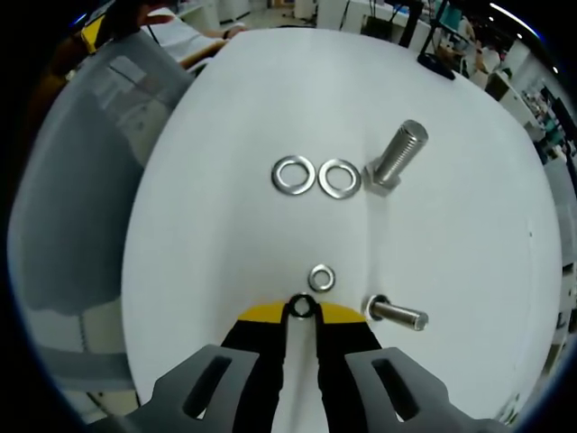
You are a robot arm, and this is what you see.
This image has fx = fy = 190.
**Question:** For my depth test, please say which of the small washer at (x=322, y=279) and the small bolt at (x=396, y=314) is the farther object.
**Answer:** The small washer

**Question:** What's the z-distance of the spot at pixel (x=340, y=258) from the camera in millimeters? No need to be exact.
**Answer:** 130 millimetres

**Question:** the depth at the spot at pixel (x=253, y=191) in millimeters? No need to be exact.
**Answer:** 146 millimetres

**Question:** Now find how far the spot at pixel (x=416, y=172) is from the small washer at (x=322, y=279). I need it in millimeters. No need to be exact.
**Answer:** 132 millimetres

**Question:** The spot at pixel (x=303, y=71) is how far from the camera in millimeters? No need to be exact.
**Answer:** 200 millimetres

**Question:** Estimate, in the real 3D scene, the distance from the small bolt at (x=396, y=314) to the spot at pixel (x=340, y=258). I need it in millimeters. No need to be exact.
**Answer:** 58 millimetres

